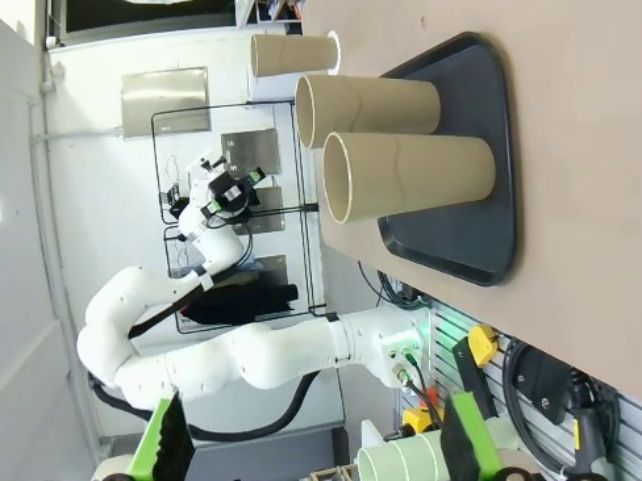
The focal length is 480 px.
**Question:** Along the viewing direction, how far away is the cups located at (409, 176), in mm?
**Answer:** 422

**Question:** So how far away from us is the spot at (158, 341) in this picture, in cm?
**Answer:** 411.4

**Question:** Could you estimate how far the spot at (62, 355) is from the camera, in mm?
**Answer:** 3708

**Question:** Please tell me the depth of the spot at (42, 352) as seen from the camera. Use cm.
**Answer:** 327.6

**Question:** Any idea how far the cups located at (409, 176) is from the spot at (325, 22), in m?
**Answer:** 0.633

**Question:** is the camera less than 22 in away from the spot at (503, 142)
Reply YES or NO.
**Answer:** YES

